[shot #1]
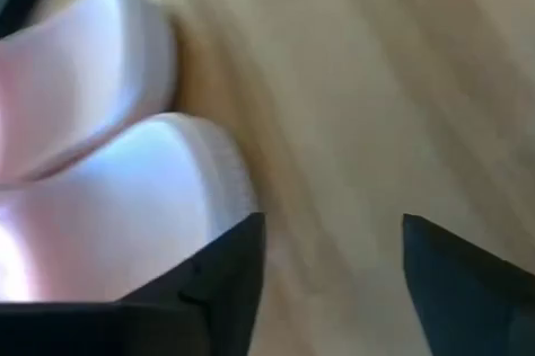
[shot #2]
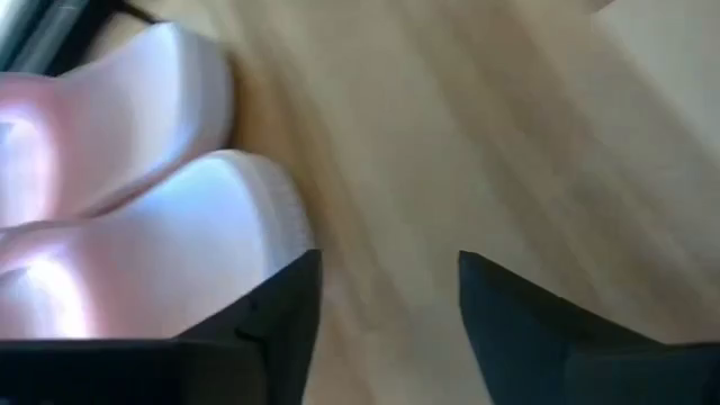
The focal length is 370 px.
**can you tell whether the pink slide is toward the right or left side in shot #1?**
Left

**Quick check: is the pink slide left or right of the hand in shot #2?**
Left

